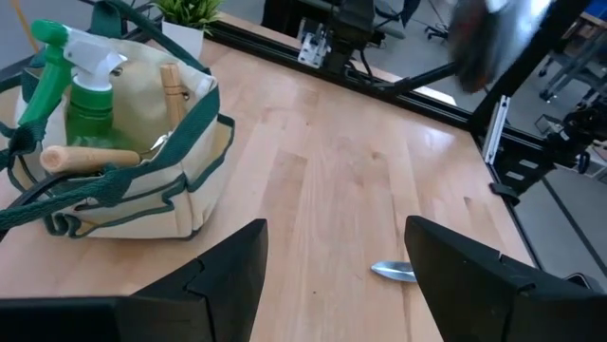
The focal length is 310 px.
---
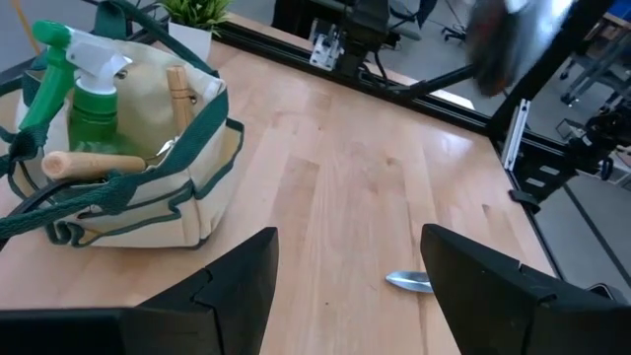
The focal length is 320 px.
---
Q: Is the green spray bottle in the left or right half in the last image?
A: left
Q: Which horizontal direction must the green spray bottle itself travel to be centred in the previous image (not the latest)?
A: right
